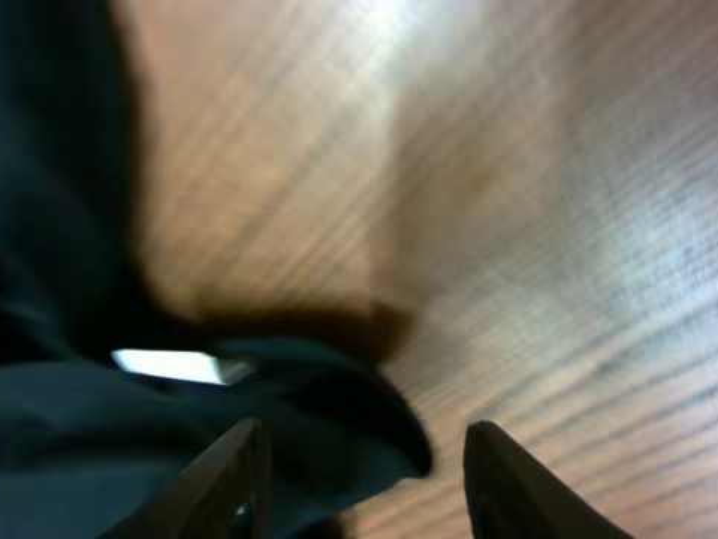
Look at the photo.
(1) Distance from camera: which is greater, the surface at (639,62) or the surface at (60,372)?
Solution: the surface at (60,372)
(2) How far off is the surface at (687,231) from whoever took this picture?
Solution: around 4.5 inches
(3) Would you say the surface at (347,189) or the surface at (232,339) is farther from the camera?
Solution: the surface at (232,339)
